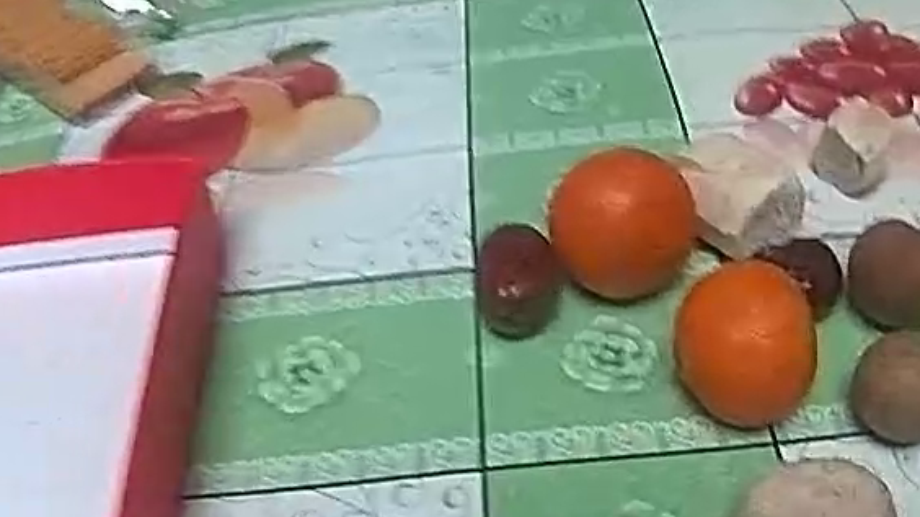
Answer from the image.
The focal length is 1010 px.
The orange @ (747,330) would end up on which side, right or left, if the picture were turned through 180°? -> left
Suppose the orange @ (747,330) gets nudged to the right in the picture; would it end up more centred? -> no
